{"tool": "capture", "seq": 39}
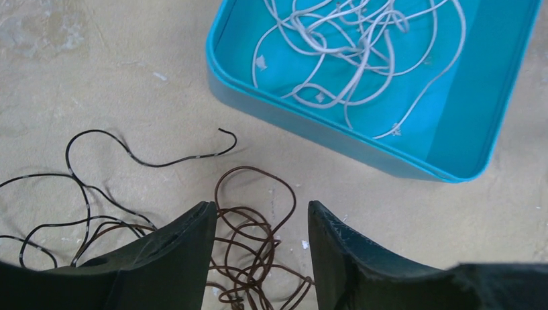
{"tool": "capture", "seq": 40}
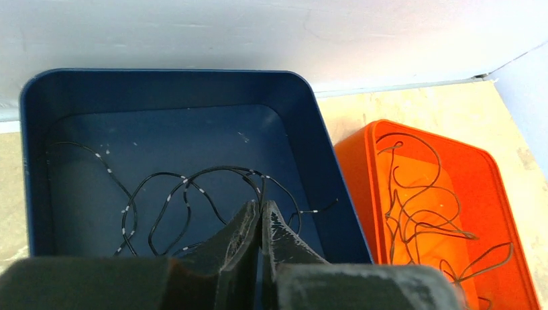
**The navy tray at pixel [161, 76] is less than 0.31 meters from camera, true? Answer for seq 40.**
Yes.

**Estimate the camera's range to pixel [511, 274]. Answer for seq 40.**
0.283 meters.

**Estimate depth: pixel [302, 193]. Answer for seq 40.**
0.255 meters.

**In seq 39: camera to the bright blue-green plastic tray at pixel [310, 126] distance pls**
0.174 meters.

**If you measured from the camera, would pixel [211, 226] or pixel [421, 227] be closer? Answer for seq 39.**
Pixel [211, 226].

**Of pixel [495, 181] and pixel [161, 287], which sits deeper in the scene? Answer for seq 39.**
Pixel [495, 181].

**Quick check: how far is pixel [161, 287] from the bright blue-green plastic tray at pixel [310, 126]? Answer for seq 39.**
0.122 meters.

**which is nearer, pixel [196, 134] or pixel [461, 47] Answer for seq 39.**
Pixel [196, 134].

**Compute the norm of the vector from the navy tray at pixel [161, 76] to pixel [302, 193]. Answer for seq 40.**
0.146 meters.

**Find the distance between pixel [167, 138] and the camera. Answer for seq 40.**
0.225 meters.

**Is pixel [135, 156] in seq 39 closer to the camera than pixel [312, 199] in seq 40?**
Yes.

